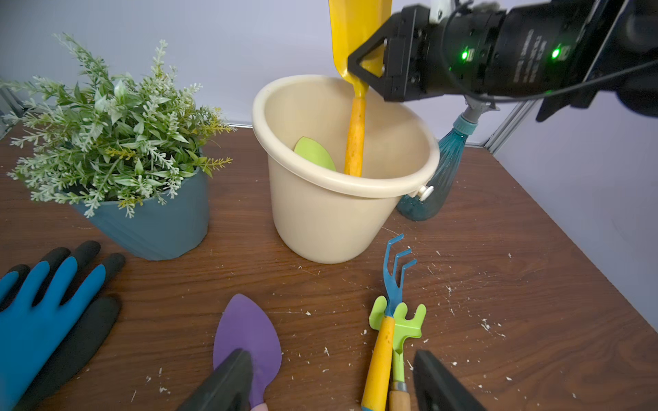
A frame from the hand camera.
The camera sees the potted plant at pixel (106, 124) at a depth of 0.182 m.
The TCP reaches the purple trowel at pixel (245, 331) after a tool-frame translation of 0.098 m left, 0.143 m down and 0.126 m forward.
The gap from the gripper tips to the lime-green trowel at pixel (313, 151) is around 0.300 m.
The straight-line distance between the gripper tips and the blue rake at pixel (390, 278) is 0.253 m.
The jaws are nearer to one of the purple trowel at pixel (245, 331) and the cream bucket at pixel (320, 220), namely the cream bucket.
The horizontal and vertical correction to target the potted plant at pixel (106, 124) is 0.176 m left and 0.070 m up.
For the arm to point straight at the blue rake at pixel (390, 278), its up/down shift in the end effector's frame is 0.131 m down.
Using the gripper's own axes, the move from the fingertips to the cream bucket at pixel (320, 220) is 0.009 m left, 0.032 m down and 0.174 m forward.
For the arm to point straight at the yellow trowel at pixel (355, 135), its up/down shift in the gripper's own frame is 0.045 m up.
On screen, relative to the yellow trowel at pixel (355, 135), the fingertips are lower.
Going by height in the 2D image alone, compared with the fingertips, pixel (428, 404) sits lower.
